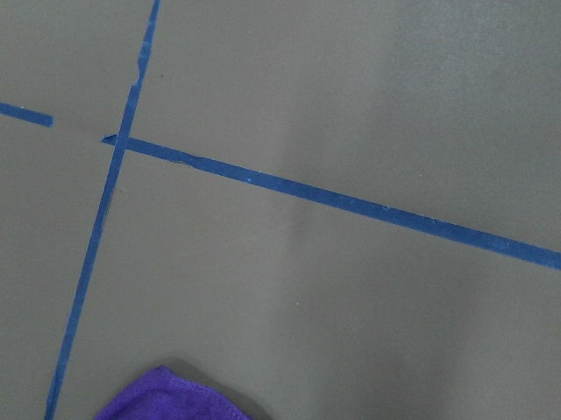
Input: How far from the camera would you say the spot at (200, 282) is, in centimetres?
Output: 30.1 cm.
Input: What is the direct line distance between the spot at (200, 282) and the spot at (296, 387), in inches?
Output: 4.0 in.
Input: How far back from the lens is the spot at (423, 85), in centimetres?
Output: 26.2 cm.
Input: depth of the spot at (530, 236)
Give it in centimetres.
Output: 24.3 cm.
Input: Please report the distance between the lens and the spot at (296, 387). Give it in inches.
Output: 11.0 in.
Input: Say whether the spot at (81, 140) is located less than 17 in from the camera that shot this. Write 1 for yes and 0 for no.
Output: 1
